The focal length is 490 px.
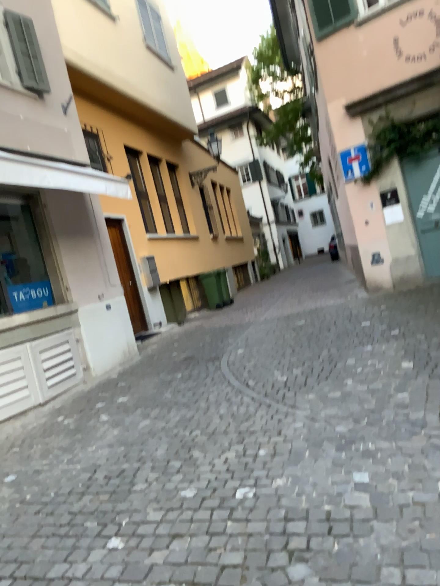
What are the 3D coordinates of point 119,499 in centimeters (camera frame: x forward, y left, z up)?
(293, 60, -129)

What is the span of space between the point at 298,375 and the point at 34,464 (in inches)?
94.3

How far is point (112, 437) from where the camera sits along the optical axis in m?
3.97

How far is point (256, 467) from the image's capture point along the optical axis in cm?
300

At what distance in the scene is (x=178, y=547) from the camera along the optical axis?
2271 millimetres

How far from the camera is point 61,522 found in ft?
9.12

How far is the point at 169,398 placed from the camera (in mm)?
4605

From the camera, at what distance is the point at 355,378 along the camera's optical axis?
4188 millimetres

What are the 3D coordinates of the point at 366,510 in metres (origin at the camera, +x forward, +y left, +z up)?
(2.35, -0.72, -1.09)

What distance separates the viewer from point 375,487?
2521mm

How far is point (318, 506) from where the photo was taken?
97.0 inches

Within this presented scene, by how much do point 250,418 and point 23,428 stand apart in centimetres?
234

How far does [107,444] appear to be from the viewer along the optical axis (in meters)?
3.83

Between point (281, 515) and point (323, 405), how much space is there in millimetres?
1488

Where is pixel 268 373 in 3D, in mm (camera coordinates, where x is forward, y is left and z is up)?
(4789, -486, -855)

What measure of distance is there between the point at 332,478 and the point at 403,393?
1172 millimetres
